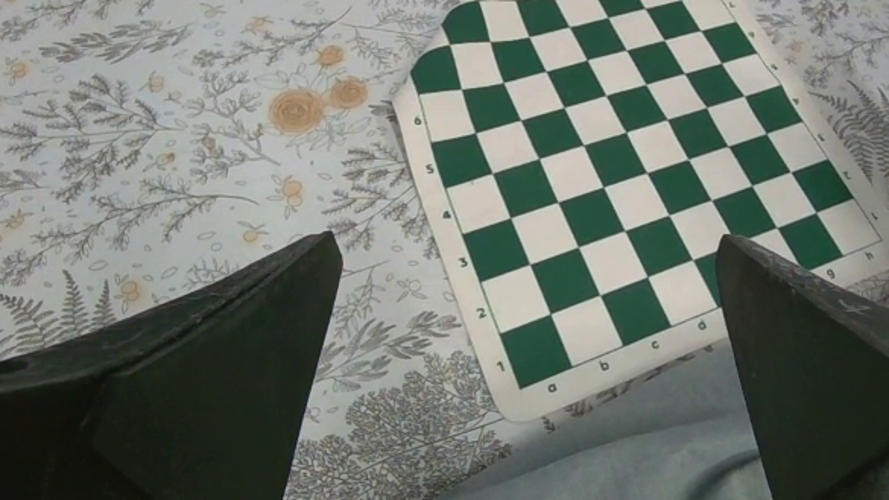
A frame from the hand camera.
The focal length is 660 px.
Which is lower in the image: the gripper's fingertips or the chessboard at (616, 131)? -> The gripper's fingertips.
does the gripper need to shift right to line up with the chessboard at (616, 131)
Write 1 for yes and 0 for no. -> 1
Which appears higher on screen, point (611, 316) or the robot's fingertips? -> The robot's fingertips.
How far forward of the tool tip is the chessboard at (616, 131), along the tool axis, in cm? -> 26.8 cm forward.
